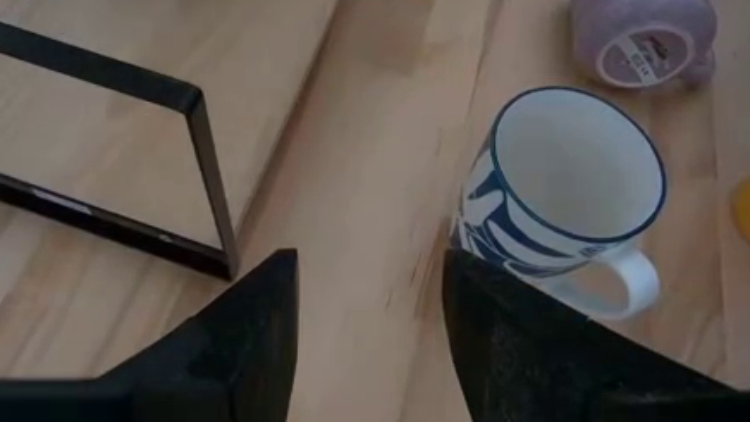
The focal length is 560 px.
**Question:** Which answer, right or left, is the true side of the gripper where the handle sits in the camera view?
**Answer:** right

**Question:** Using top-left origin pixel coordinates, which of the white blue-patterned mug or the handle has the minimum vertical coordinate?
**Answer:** the white blue-patterned mug

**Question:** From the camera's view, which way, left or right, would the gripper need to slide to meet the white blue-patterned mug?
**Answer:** right

